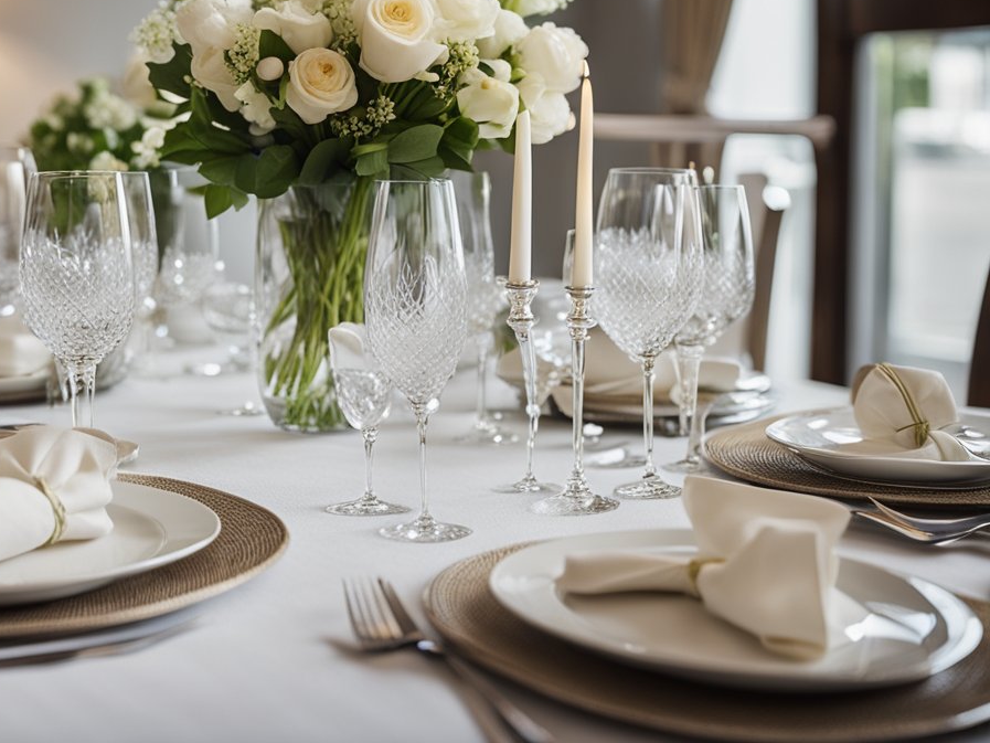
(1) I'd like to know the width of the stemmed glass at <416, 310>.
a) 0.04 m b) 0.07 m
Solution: b)
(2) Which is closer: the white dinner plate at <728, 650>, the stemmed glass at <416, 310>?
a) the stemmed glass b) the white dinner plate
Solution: b)
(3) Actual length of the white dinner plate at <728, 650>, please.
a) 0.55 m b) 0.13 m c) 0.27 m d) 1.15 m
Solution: c)
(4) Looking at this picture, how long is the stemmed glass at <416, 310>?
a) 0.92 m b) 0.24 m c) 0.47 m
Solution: b)
